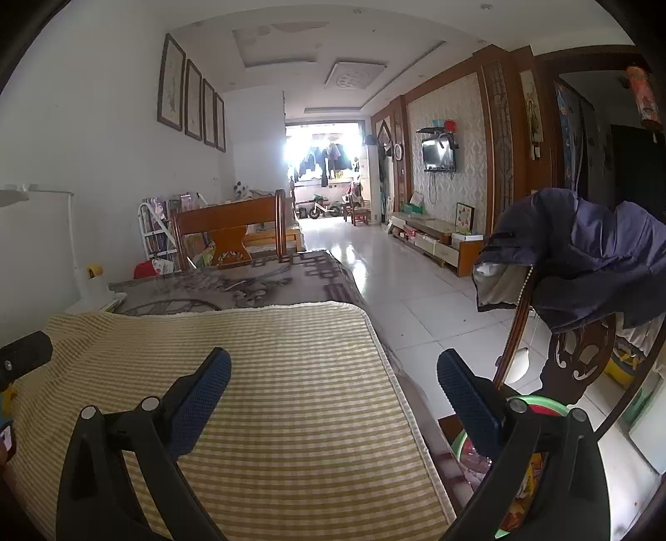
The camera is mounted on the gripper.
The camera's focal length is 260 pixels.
Query: Tell me: the green-rimmed trash bin or the point at x=292, y=270, which is nearer the camera? Don't guess: give "NOT_FOUND" if it isn't shown.
Result: green-rimmed trash bin
Query: between the point at x=159, y=192 and the point at x=311, y=244 which is further from camera
Result: point at x=311, y=244
Query: Find the grey patterned cloth. Give the pixel, then the depth in centimeters. Don't guess: give "NOT_FOUND" if it isn't shown.
Result: x=250, y=283, 61.7 cm
